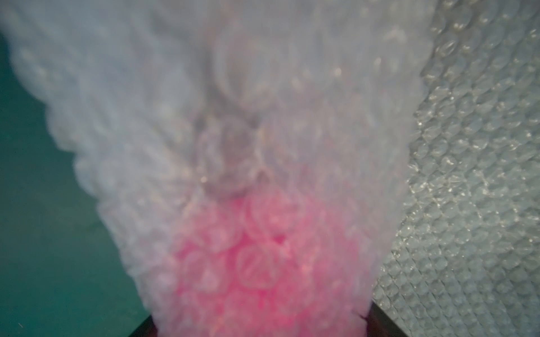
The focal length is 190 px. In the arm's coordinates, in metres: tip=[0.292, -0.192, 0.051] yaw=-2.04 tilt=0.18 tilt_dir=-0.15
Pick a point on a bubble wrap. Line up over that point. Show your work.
Bubble wrap: pixel (458, 284)
Spot straight below the gripper: (271, 234)
Error right in the picture ~ 0.129 m
Error up in the picture ~ -0.031 m
Picture right, in the arm's axes = (cos(yaw), sin(yaw)) = (cos(-2.04), sin(-2.04)) = (-0.452, -0.892)
Picture up, in the arm's axes = (-sin(yaw), cos(yaw)) = (0.892, -0.452)
Move = error right * picture right + error up * picture up = 0.129 * (-0.452, -0.892) + (-0.031) * (0.892, -0.452) = (-0.086, -0.101) m
New position = tip + move = (0.292, -0.192) + (-0.086, -0.101) = (0.206, -0.293) m
Length of the move = sqrt((-0.086)**2 + (-0.101)**2) = 0.133 m
Lined up before the move (within 0.02 m)? 0.133 >= 0.02, so no
